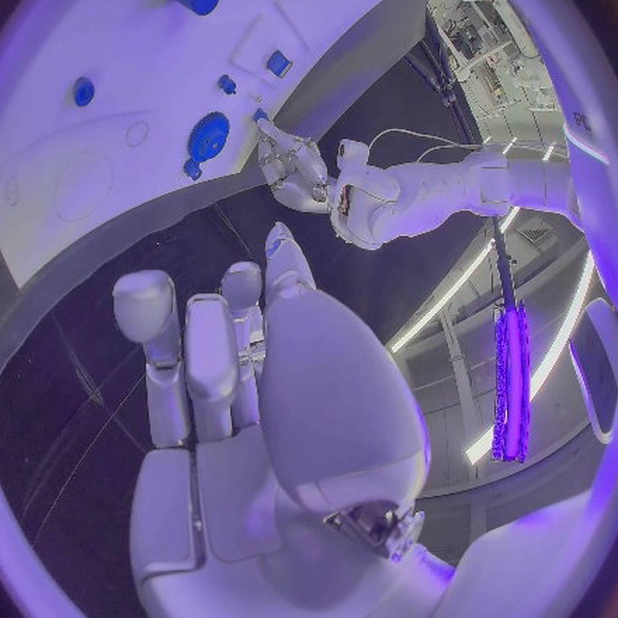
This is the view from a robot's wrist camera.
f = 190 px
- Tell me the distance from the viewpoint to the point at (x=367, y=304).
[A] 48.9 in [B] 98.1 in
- A
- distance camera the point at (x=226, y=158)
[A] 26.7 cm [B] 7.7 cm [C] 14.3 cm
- A
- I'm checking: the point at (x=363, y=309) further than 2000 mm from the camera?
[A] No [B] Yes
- A
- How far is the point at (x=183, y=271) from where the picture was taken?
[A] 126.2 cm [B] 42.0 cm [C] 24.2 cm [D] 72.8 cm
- D
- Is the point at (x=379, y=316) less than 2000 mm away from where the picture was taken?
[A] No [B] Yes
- B
